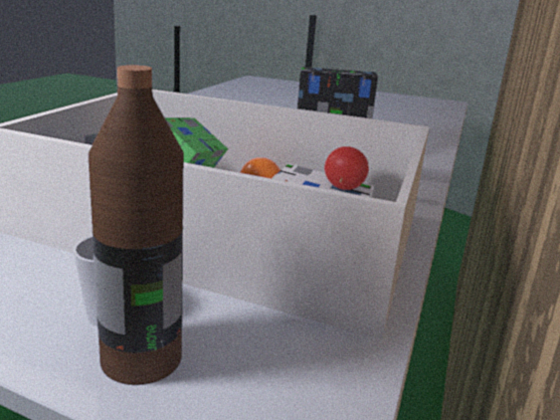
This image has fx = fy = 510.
Out of the surface at <276, 224> and the bottle at <137, 235>, the one further from the camera is the surface at <276, 224>.
In the comparison between the surface at <170, 110> and the surface at <205, 91>, the closer to the camera is the surface at <170, 110>.
The bottle at <137, 235> and the surface at <170, 110> sit about 26 inches from each other.
The surface at <179, 103> is at a depth of 41 inches.
The depth of the surface at <225, 137> is 41 inches.
Relative to the camera, the surface at <387, 184> sits at a depth of 38 inches.
